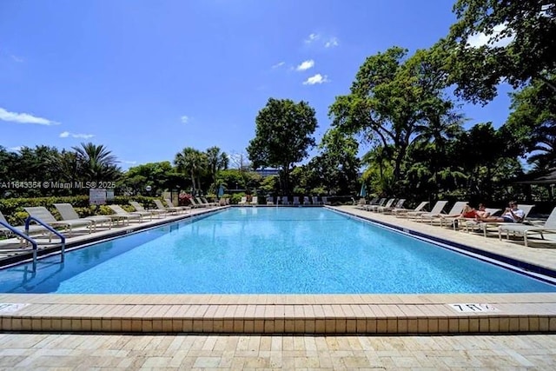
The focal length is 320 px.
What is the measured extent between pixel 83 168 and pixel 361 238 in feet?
70.6

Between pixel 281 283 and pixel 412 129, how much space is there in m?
18.0

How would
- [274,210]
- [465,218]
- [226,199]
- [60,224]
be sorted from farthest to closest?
1. [226,199]
2. [274,210]
3. [465,218]
4. [60,224]

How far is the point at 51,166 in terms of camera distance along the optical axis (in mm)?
28781

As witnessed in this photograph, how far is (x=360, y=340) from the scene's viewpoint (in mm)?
2805

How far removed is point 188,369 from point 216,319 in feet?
2.11

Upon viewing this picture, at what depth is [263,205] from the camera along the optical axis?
2805cm

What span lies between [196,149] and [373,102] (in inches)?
716

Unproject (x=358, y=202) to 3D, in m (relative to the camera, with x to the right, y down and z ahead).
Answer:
(6.99, 1.51, 28.25)

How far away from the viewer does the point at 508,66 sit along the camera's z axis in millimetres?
14164

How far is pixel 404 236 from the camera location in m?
9.98

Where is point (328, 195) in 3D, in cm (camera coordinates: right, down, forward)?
(486, 100, 3105)

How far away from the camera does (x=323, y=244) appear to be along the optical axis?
9000 mm

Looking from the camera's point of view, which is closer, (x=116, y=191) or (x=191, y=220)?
(x=191, y=220)

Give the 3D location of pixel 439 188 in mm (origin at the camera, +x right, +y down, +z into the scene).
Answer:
(10988, 237, 22141)

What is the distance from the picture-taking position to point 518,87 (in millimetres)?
15531

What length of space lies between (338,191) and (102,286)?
2811 cm

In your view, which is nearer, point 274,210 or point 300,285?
point 300,285

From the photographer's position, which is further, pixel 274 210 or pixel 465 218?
pixel 274 210

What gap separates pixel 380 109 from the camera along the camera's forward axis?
1958 centimetres

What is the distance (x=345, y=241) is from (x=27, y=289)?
744cm

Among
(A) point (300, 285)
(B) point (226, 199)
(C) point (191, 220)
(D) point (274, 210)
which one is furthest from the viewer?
(B) point (226, 199)

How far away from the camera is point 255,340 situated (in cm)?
281
